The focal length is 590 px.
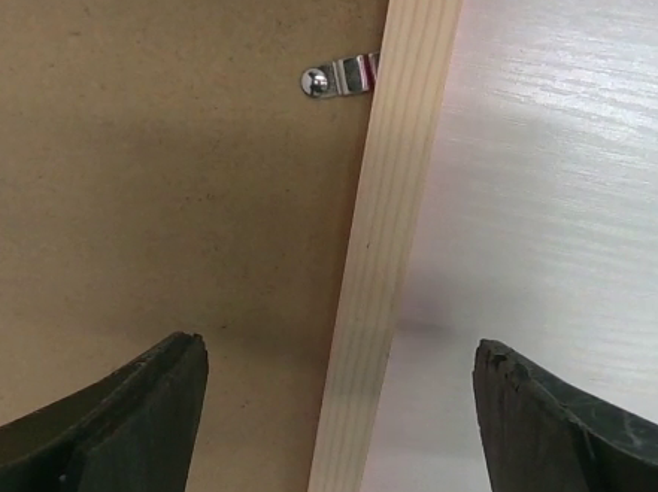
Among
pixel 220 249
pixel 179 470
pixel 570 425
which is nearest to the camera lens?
pixel 570 425

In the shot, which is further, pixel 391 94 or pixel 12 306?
pixel 12 306

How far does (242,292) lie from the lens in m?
0.15

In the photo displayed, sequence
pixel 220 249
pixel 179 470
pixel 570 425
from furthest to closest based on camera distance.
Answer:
pixel 220 249
pixel 179 470
pixel 570 425

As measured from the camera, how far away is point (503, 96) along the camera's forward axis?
13.6 cm

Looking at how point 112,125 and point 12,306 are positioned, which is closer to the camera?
point 112,125

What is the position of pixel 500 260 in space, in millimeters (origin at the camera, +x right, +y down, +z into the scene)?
(44, 4, 148)

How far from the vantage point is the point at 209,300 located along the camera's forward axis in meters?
0.16

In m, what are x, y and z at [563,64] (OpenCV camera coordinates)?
(0.053, -0.041, 0.132)

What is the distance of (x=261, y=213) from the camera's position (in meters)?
0.15

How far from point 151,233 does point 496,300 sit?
91mm

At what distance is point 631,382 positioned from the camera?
0.502 feet

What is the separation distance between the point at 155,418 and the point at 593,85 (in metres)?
0.12

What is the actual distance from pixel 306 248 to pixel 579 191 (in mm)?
68

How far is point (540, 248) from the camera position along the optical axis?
0.15 meters

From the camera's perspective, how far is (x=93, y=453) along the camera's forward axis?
83 mm

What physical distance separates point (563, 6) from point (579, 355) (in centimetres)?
8.7

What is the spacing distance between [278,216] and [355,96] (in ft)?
0.11

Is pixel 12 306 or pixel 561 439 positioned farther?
pixel 12 306

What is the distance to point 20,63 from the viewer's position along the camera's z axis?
0.14 m

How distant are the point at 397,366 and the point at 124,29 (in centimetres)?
10.9

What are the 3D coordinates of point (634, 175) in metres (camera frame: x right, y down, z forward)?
(0.073, -0.017, 0.137)

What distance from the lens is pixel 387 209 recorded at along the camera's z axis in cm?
13.8
